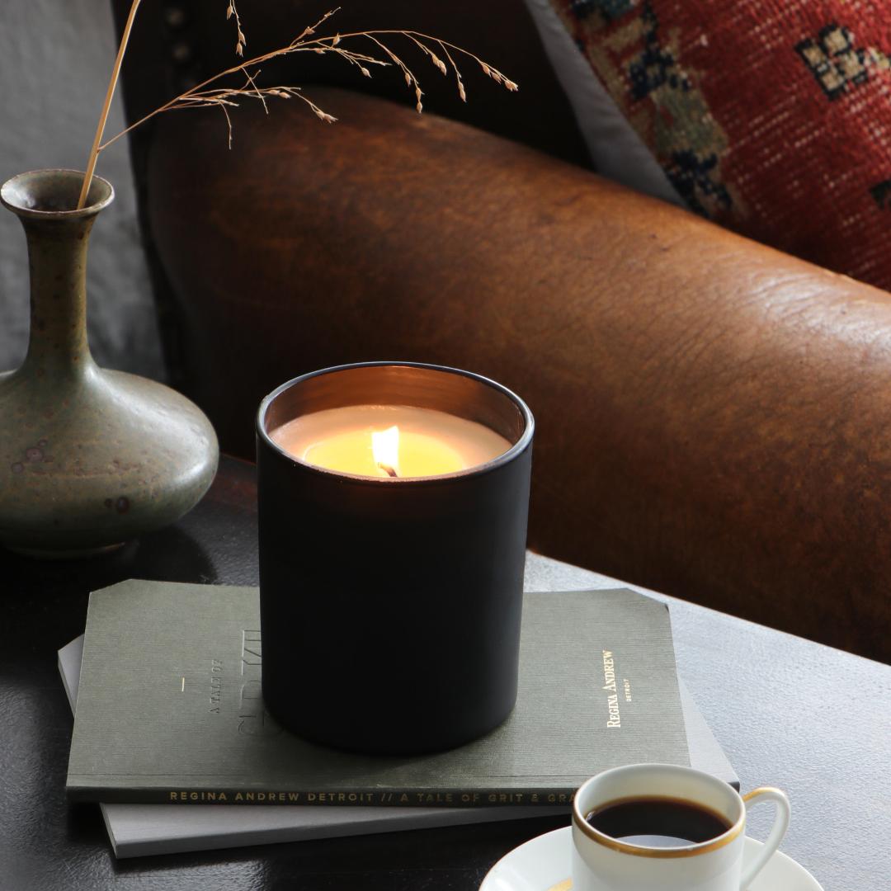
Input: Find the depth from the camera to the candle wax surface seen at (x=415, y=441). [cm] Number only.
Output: 64.9
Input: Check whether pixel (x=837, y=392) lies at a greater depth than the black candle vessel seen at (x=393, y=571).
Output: yep
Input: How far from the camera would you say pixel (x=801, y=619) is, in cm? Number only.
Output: 85.9
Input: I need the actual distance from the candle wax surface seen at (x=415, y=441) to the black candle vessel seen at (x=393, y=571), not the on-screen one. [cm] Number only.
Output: 6.8
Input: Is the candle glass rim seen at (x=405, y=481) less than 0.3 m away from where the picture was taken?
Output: nope
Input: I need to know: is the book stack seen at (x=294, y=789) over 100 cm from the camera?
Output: nope
